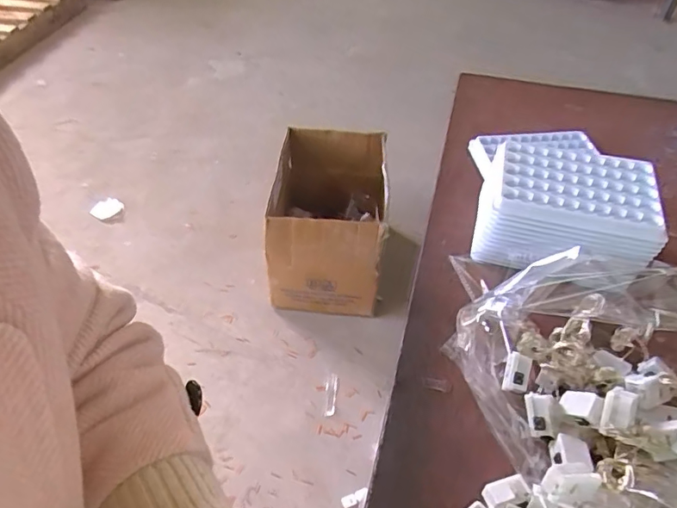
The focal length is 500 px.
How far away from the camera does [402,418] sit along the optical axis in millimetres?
354

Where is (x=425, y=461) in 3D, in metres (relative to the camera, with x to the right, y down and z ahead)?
(0.058, 0.138, 0.331)

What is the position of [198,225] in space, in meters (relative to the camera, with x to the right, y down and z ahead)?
(-0.424, -0.086, 1.495)

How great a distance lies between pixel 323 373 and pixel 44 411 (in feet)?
3.231

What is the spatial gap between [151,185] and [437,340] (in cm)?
146.4

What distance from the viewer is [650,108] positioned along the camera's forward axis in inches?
26.36

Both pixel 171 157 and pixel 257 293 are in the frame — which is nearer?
pixel 257 293

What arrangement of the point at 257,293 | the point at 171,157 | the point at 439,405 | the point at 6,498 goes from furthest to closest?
the point at 171,157, the point at 257,293, the point at 439,405, the point at 6,498

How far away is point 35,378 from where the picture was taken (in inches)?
8.33

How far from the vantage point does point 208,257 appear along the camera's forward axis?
141.3 centimetres

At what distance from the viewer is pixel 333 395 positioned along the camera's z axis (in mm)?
1133

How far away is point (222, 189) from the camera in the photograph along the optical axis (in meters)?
1.680

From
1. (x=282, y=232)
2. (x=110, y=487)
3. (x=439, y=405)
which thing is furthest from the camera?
(x=282, y=232)

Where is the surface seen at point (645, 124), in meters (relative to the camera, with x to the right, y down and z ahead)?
(0.385, -0.162, 0.658)

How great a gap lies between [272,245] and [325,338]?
10.88 inches

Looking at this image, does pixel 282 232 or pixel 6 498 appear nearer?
pixel 6 498

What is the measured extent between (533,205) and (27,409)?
37.3cm

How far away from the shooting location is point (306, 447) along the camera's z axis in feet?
3.469

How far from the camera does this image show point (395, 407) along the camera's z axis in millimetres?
359

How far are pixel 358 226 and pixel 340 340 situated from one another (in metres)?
0.321

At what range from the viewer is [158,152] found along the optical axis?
1.766 metres

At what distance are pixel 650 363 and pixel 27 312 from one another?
0.399 metres

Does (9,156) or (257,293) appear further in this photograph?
(257,293)
